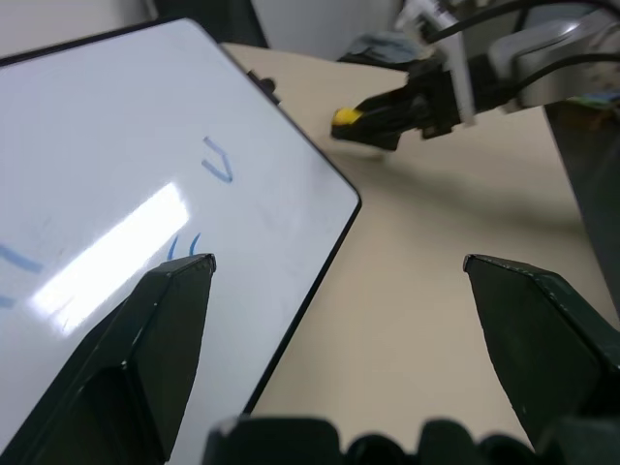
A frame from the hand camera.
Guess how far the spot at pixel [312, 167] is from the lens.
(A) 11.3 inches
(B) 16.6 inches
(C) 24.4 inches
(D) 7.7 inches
A
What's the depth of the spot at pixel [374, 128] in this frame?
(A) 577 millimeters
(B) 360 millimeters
B
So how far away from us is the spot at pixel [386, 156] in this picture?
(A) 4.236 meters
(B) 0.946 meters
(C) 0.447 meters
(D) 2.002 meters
C
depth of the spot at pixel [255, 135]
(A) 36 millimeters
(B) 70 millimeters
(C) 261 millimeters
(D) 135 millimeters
C
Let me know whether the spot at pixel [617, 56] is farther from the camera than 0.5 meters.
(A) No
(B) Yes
A
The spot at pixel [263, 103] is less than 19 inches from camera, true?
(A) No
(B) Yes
B
